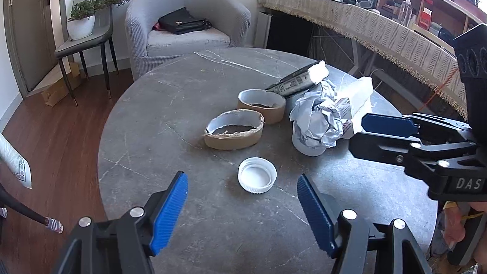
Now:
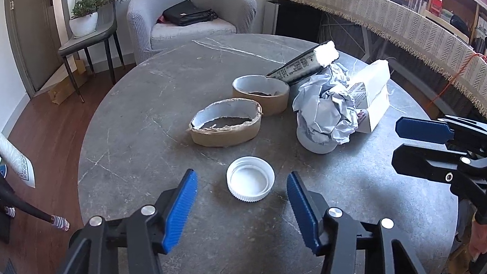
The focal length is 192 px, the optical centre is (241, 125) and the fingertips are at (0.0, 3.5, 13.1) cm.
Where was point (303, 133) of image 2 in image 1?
[298, 139]
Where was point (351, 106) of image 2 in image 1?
[337, 117]
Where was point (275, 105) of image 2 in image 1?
[274, 115]
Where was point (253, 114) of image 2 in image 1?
[257, 123]
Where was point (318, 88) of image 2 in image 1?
[311, 102]
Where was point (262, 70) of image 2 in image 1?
[261, 84]
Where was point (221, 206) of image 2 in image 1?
[234, 197]
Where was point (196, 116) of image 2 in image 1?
[209, 123]
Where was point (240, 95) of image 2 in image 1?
[244, 106]
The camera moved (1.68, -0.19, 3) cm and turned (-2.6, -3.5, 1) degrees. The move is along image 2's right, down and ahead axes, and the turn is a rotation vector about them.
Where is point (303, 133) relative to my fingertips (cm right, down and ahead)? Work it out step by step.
In image 1: (298, 139)
Lens distortion: small
With the camera's turn undone = (298, 139) rotated by (2.6, 3.5, -1) degrees = (311, 129)
Shift in x = 311 - 303 = 8 px, too small to triangulate
Depth by eye ≈ 14.8 cm
Right of the camera ≈ 5.0 cm
Down from the camera ≈ 0.7 cm
From the fingertips = (right, down, depth) - fingertips = (5.0, 0.7, 14.8) - (0.0, 3.5, 13.1) = (5.0, -2.8, 1.7) cm
Between the fingers? no
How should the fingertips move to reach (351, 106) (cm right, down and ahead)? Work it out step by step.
In image 1: (337, 117)
Lens distortion: too large to triangulate
Depth by eye ≈ 12.5 cm
Right of the camera ≈ 8.1 cm
Down from the camera ≈ -1.4 cm
From the fingertips = (right, down, depth) - fingertips = (8.1, -1.4, 12.5) - (0.0, 3.5, 13.1) = (8.1, -4.9, -0.6) cm
Between the fingers? no
